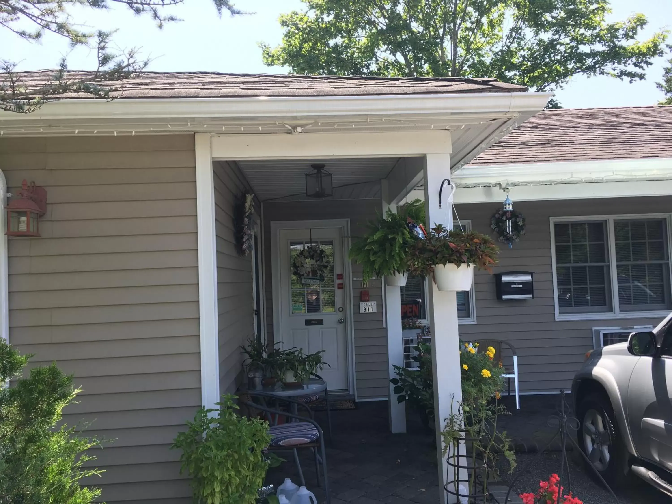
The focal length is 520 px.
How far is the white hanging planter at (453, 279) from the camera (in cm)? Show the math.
Opposite edges: (434, 277), (473, 277)
Physical size ≈ 23.7 cm
Size in pixels = 473 − 434 = 39 px
Distance = focal length × physical size / size in pixels = 520 × 23.7 / 39 = 316.0 cm
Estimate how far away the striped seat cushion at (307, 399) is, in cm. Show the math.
Opposite edges: (297, 401), (320, 396)
Physical size ≈ 20.3 cm
Size in pixels = √((320 − 297)² + (401 − 396)²) = 24 px
Distance = focal length × physical size / size in pixels = 520 × 20.3 / 24 = 439.8 cm
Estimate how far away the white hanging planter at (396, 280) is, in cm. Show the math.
Opposite edges: (385, 279), (407, 280)
Physical size ≈ 19.3 cm
Size in pixels = √((407 − 385)² + (280 − 279)²) = 22 px
Distance = focal length × physical size / size in pixels = 520 × 19.3 / 22 = 456.2 cm
